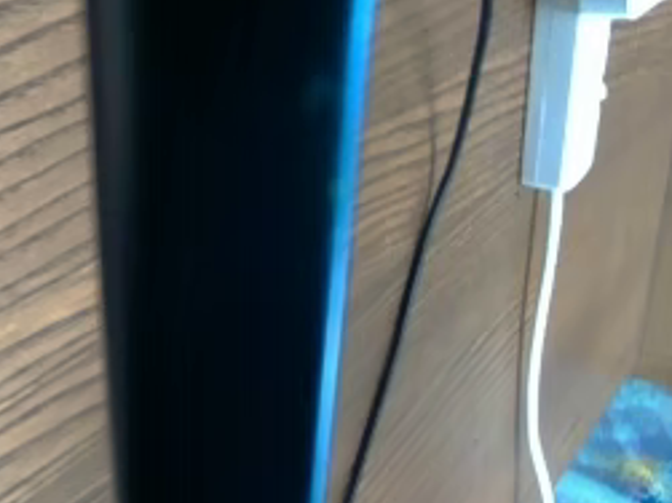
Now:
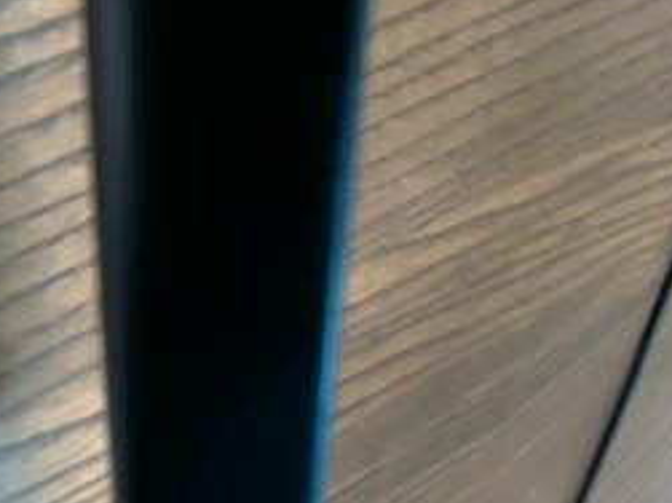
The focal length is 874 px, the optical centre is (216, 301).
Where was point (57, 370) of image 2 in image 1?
out of view
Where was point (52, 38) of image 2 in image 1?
out of view
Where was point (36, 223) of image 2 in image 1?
out of view
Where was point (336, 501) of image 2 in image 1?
hidden
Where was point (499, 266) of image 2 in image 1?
hidden
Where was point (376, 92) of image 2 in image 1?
hidden
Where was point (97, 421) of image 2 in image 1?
out of view
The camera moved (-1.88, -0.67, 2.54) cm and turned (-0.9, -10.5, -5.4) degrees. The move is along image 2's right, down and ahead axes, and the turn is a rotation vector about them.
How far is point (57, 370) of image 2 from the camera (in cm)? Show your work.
Same point in image 1: out of view, so can't triangulate
Estimated depth ≈ 17.3 cm
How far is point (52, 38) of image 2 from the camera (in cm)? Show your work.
Same point in image 1: out of view, so can't triangulate
Estimated depth ≈ 14.9 cm
